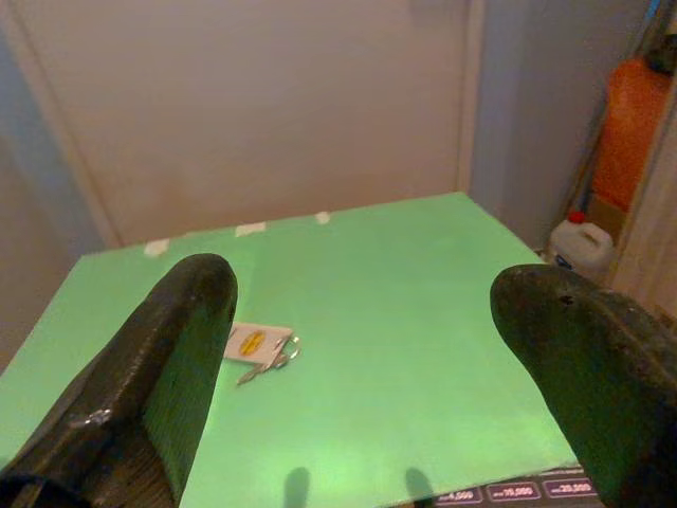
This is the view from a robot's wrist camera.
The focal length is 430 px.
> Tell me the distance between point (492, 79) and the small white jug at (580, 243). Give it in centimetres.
It's about 44.6 centimetres.
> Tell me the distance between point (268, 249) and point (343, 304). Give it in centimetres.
It's about 17.3 centimetres.
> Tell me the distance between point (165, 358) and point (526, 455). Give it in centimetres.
It's about 32.0 centimetres.
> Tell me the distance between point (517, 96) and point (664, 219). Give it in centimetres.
It's about 41.1 centimetres.
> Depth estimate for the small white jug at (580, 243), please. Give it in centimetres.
Maybe 103.9 centimetres.
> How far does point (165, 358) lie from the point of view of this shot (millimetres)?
I'd estimate 65 millimetres.
